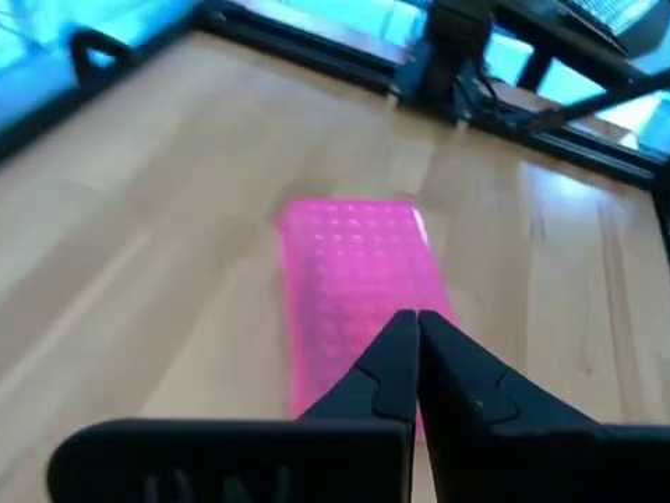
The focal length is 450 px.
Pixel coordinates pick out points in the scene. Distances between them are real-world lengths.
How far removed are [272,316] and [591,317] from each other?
0.33 metres

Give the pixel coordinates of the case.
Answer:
[352, 280]

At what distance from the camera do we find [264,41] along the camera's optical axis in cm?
67.2

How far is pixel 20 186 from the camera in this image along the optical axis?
44.0 cm

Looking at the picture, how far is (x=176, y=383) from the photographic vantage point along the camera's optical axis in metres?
0.34

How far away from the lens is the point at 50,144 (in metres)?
0.48

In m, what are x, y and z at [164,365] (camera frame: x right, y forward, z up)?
(-0.128, 0.352, -0.086)

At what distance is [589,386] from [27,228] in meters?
0.52

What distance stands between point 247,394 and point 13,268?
0.22m

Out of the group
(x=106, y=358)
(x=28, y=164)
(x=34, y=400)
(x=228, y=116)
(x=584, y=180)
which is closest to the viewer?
(x=34, y=400)

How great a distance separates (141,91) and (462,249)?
42.4 centimetres

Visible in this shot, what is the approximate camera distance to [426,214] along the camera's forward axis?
0.51 m

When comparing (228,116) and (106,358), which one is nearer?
(106,358)

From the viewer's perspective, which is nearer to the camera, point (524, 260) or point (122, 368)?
point (122, 368)

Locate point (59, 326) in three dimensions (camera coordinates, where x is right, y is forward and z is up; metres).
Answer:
(-0.208, 0.359, -0.057)

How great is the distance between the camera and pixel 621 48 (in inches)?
30.12

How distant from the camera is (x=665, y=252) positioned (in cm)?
54.3

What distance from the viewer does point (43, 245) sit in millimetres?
404
